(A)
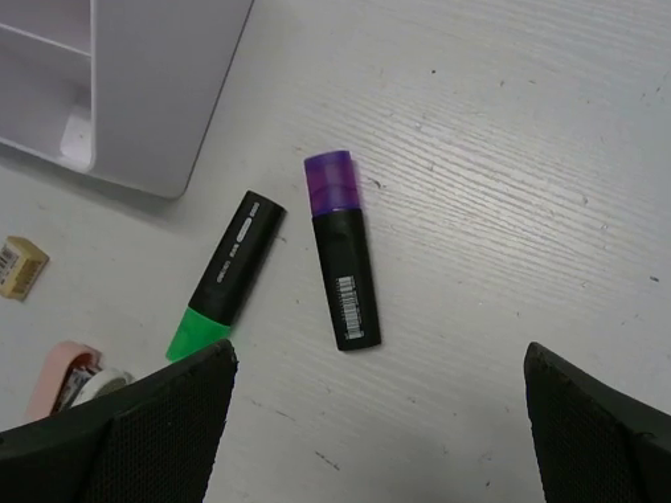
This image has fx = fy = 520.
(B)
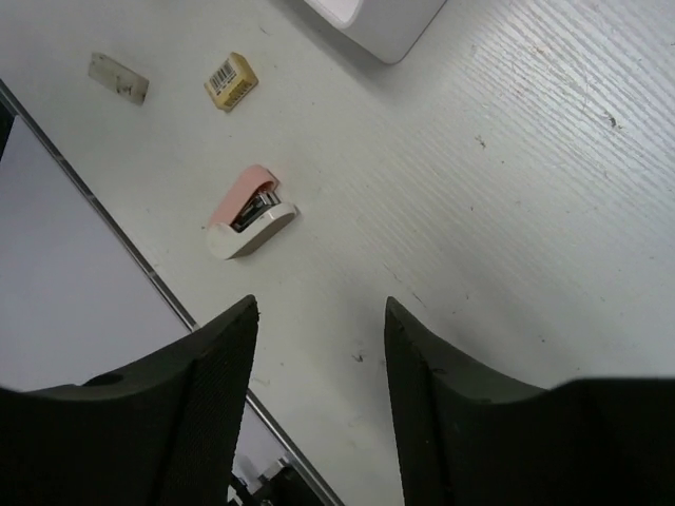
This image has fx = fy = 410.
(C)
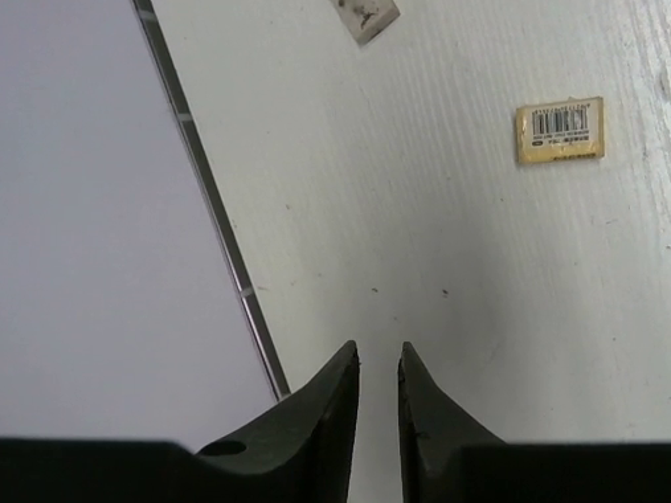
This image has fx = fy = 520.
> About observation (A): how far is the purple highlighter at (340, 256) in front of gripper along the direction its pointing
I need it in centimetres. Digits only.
11
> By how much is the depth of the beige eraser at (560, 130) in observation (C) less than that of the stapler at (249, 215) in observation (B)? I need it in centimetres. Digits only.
8
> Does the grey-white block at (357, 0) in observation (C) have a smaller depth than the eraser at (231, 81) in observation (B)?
yes
